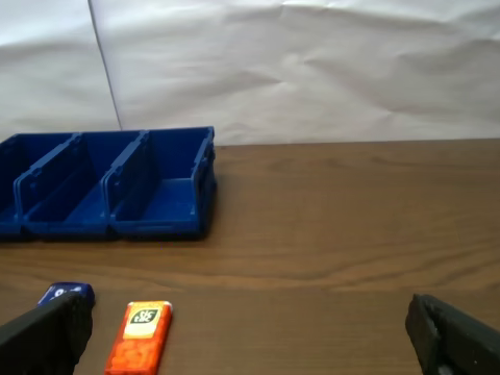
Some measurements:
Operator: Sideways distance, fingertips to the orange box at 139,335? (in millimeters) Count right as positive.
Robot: -93
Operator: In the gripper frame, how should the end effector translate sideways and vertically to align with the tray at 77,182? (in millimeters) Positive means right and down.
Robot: [-236, +129]
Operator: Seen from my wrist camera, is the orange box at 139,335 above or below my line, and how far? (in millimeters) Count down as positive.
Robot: +157
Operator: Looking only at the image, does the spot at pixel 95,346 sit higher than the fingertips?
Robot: no
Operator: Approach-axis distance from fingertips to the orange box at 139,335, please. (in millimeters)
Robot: 109
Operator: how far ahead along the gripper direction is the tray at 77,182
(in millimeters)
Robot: 320
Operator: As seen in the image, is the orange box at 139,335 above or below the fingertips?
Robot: below
